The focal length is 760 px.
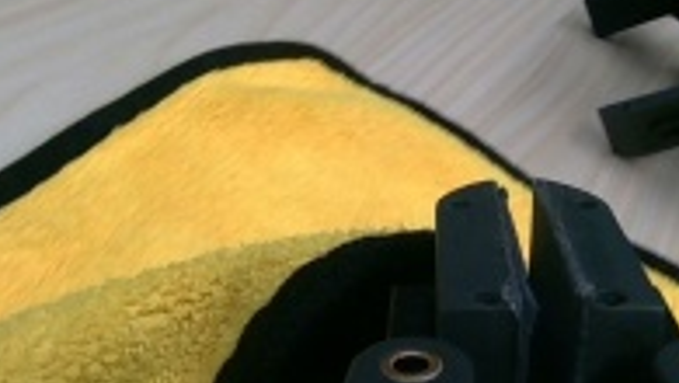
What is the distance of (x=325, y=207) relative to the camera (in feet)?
0.76

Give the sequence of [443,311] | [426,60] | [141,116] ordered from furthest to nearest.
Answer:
[426,60] > [141,116] > [443,311]

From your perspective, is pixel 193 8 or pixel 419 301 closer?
pixel 419 301

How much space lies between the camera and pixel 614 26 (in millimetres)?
357

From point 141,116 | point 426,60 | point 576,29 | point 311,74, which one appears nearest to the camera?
point 141,116

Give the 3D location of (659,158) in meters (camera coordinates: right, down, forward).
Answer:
(0.135, -0.014, 0.303)

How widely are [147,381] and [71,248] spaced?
0.205ft

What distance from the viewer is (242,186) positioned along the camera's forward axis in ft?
0.74

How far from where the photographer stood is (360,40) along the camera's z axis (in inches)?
11.96

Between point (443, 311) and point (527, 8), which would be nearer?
point (443, 311)

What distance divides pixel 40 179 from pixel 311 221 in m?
0.07

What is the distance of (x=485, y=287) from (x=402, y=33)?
0.809ft

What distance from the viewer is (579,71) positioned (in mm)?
336

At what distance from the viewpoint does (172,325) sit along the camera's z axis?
15.1cm

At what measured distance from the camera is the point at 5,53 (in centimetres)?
24.4

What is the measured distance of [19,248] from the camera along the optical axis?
19.3cm

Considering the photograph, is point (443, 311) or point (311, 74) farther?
point (311, 74)

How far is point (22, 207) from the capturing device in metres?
0.20

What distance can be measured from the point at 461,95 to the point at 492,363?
0.23 metres

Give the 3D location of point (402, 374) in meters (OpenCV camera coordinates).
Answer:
(0.006, 0.018, 0.073)

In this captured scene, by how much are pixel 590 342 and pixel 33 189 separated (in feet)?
0.55

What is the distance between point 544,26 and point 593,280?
0.30 meters

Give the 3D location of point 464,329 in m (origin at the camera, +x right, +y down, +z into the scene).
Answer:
(0.014, 0.015, 0.080)
